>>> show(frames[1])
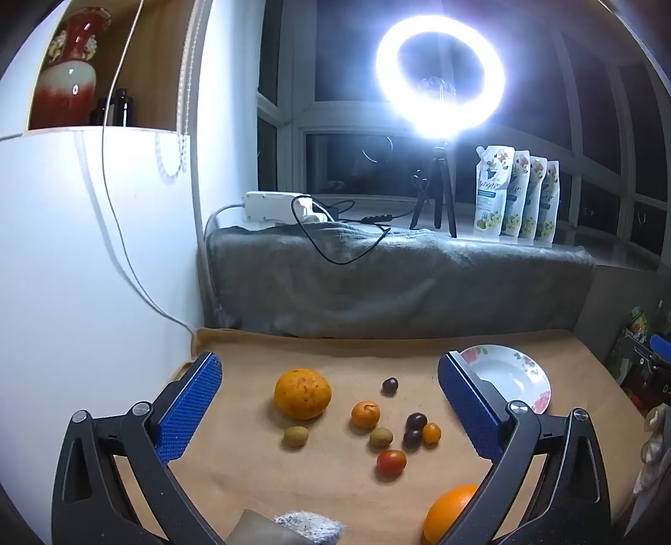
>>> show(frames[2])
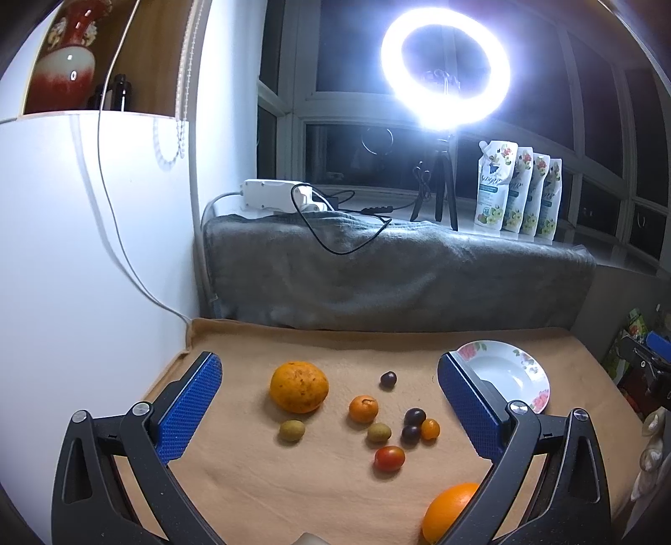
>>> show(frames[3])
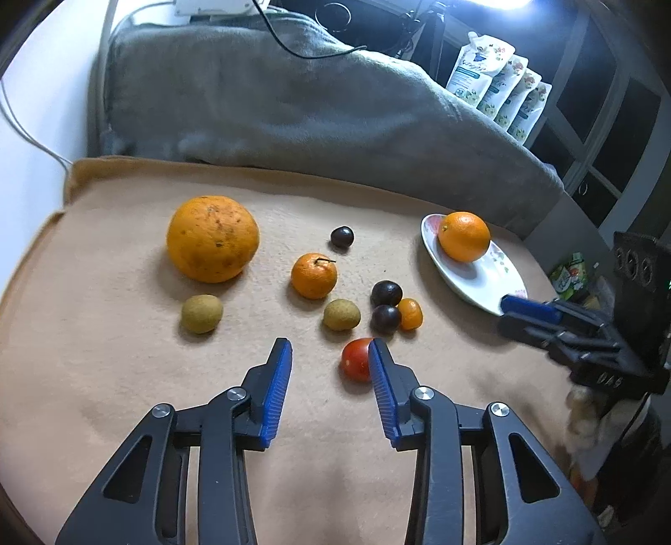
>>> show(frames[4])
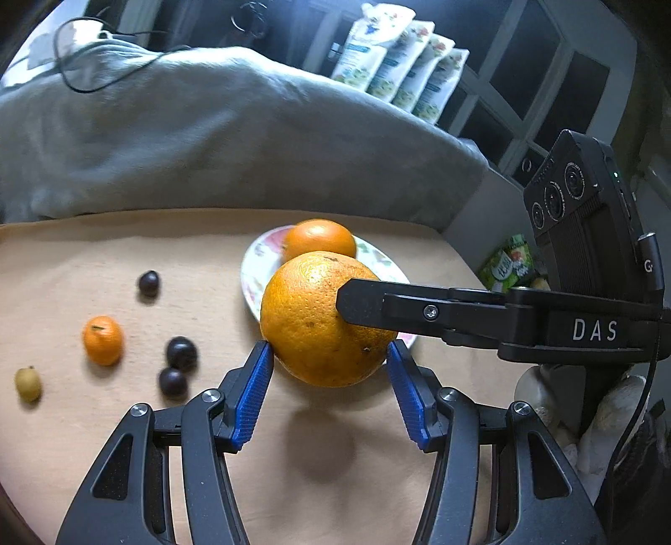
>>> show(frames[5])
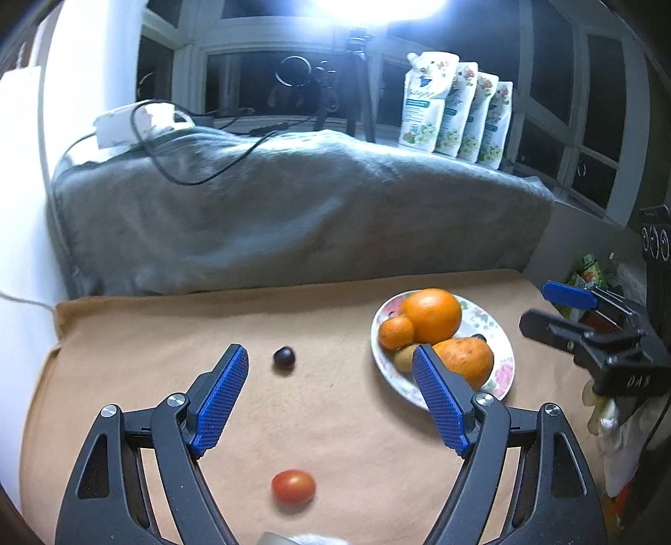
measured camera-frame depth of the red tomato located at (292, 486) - 5 in
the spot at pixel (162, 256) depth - 10 in
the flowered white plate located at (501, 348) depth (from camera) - 10 in
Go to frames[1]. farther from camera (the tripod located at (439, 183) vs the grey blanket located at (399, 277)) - the tripod
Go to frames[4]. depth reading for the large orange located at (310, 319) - 4 in
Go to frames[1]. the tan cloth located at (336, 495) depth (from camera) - 8 in
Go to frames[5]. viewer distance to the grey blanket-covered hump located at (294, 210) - 11 in
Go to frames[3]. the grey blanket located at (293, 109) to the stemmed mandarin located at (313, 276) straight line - 7 in
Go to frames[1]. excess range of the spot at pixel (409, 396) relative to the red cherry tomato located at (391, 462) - 5 in
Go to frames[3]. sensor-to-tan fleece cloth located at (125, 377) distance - 5 in
